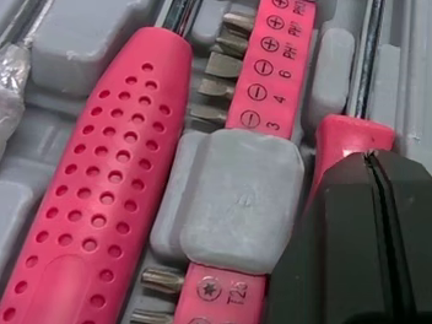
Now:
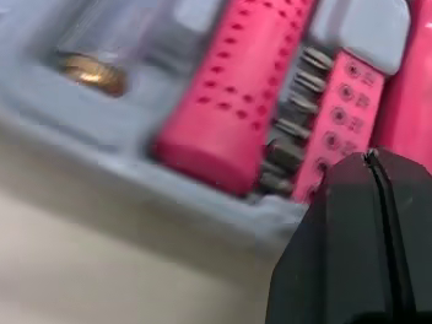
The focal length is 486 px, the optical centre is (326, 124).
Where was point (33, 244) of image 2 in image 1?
out of view
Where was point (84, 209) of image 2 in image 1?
out of view
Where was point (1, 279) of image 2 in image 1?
out of view
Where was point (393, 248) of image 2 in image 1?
on the gripper
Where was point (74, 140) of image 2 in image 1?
out of view
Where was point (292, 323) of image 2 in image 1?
on the gripper
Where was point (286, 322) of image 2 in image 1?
on the gripper
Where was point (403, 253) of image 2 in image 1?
on the gripper
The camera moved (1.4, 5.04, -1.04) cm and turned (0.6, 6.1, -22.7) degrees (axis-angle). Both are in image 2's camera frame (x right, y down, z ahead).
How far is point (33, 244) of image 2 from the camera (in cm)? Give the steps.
Same point in image 1: out of view, so can't triangulate
Estimated depth ~ 9.7 cm
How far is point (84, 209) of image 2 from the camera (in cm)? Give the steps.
Same point in image 1: out of view, so can't triangulate
Estimated depth ~ 10.0 cm
